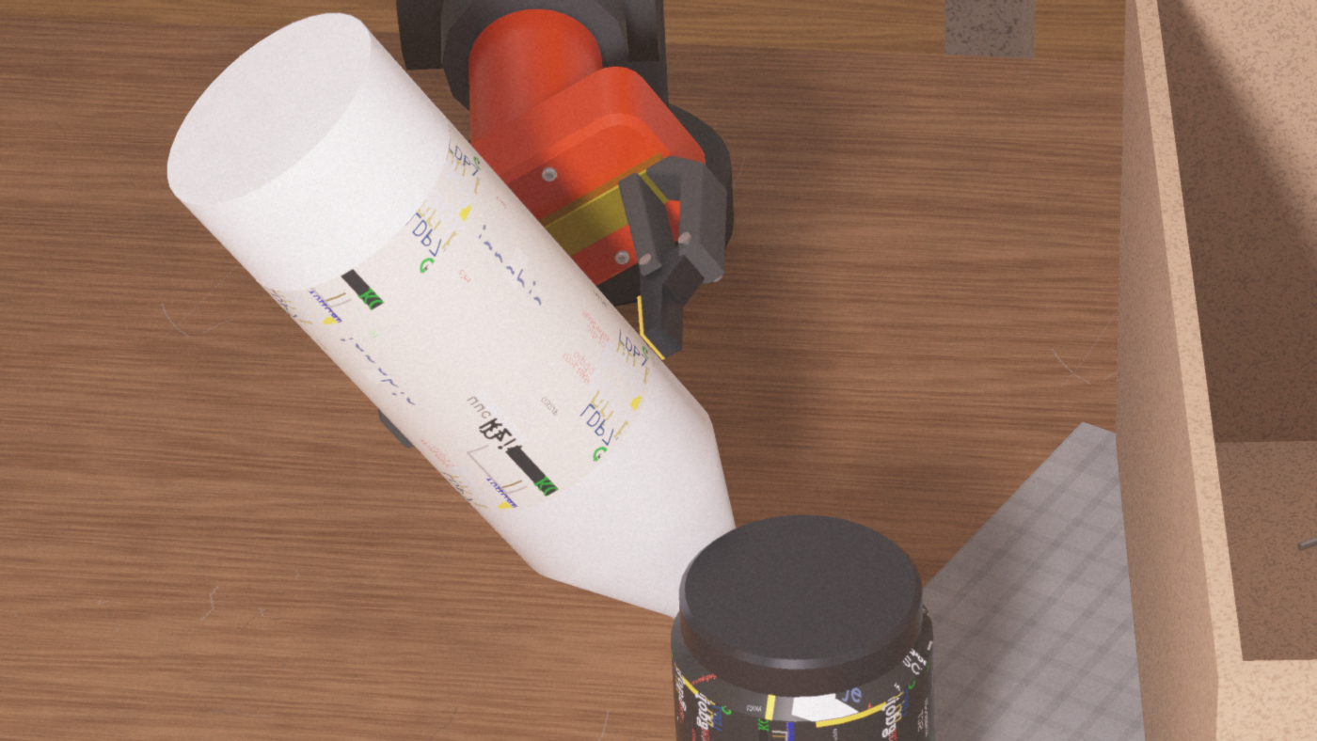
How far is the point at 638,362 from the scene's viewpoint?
1.320 meters

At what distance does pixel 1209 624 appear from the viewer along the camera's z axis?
3.801 ft

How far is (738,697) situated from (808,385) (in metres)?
0.346

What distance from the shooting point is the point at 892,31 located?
3.281 metres

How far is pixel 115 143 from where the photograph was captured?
1783 mm

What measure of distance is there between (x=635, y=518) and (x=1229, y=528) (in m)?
0.299

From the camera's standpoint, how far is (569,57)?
4.785 ft

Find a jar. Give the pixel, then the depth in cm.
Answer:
(802, 637), 128.4 cm

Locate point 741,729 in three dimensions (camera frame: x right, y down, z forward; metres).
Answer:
(0.026, 0.110, 1.292)

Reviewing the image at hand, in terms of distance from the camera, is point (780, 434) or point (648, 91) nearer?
point (648, 91)

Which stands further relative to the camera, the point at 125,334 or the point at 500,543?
the point at 125,334

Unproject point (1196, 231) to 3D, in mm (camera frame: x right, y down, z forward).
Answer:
(194, -50, 1518)

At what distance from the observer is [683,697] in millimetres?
1309

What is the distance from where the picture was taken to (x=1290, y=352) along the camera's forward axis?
5.080 feet

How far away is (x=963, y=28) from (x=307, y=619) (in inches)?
62.15

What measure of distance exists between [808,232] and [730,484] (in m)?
0.169

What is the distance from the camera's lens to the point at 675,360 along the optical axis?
1637mm
